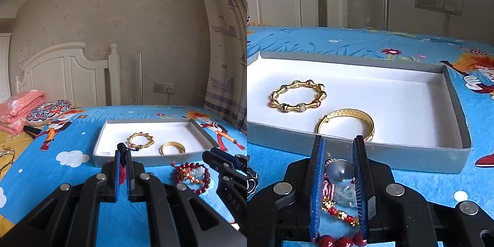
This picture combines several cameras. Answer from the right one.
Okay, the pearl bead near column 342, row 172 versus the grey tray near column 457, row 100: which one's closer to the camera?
It's the pearl bead.
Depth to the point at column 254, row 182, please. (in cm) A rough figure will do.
I'd estimate 18 centimeters.
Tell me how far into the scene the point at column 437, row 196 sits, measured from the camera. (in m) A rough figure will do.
About 0.19 meters.
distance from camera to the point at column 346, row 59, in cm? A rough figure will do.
Close to 34 centimeters.
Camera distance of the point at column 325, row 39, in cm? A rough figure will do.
About 49 centimeters.
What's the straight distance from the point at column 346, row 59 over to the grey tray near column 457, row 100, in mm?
That's roughly 170 millimeters.
